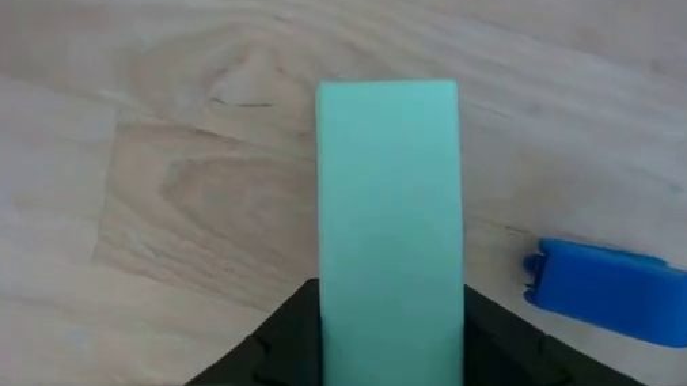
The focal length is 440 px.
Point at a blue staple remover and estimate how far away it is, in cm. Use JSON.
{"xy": [621, 291], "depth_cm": 11.1}
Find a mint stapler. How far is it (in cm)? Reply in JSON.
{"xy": [390, 227], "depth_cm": 9.2}
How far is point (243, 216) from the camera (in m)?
0.14
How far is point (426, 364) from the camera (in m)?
0.09
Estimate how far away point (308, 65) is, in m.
0.12
